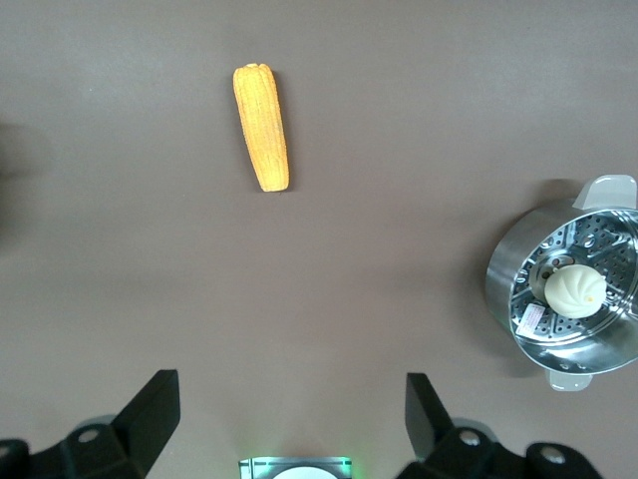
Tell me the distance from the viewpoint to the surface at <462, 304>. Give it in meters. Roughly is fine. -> 0.59 meters
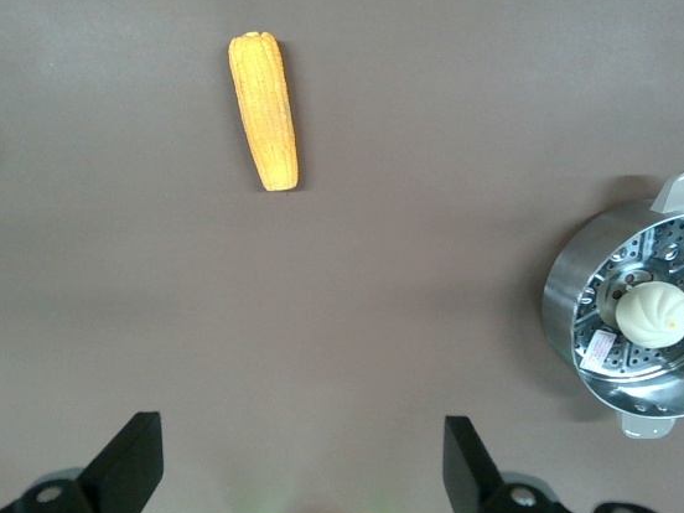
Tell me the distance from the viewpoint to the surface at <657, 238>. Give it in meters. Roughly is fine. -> 0.55 meters
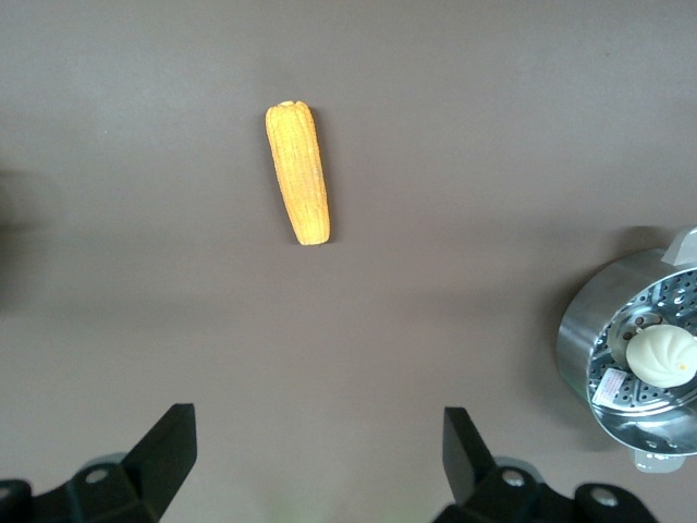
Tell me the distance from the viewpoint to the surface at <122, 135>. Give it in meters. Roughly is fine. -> 0.47 meters
